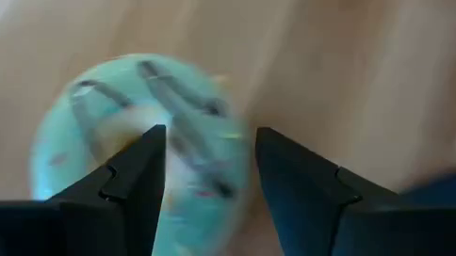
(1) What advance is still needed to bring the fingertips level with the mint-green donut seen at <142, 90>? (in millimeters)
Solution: 13mm
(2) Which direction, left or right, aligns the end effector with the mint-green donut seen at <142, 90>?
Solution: Left
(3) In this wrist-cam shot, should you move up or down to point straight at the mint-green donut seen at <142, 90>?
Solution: Up
